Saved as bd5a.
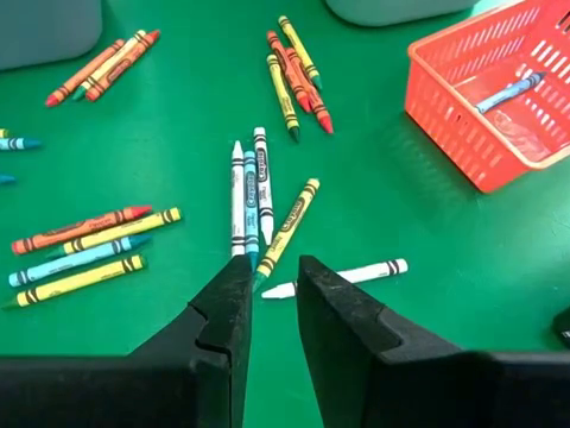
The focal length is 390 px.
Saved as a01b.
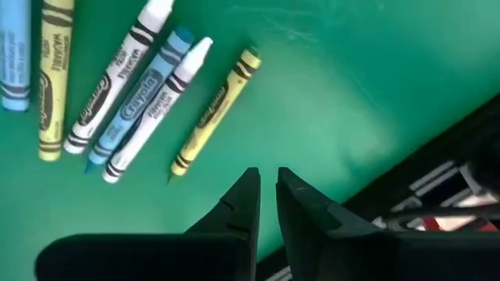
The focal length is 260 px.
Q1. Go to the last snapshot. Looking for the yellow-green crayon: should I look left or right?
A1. left

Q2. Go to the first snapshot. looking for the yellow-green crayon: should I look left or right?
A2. left

